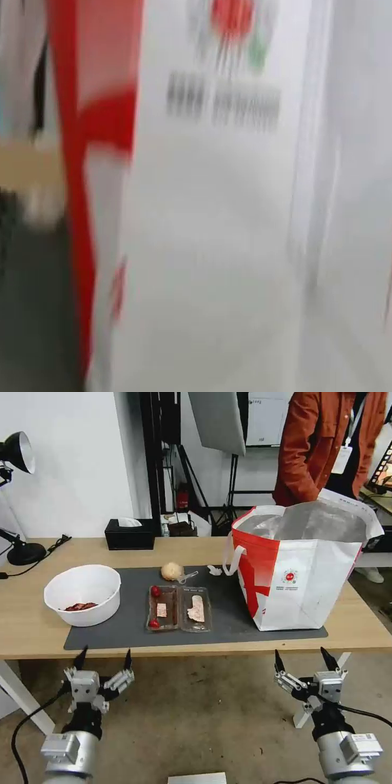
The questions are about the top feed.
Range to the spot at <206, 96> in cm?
26.7

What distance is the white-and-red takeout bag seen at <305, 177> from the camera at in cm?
27.4

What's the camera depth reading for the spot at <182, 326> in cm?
29.2

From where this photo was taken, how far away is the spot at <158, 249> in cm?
28.3

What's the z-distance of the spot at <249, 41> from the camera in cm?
26.3

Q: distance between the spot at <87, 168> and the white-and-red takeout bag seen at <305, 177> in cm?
12.4

